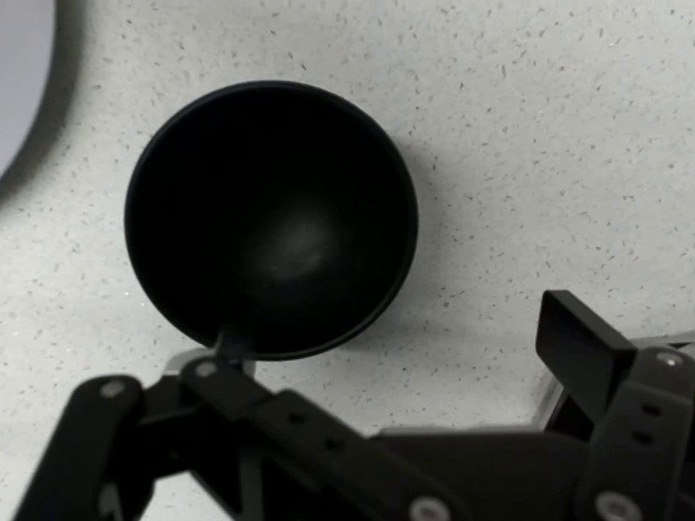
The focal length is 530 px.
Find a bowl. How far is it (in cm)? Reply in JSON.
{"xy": [271, 217], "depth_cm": 25.9}
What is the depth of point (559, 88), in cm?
26.6
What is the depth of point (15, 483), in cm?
33.4
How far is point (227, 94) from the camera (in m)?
0.20
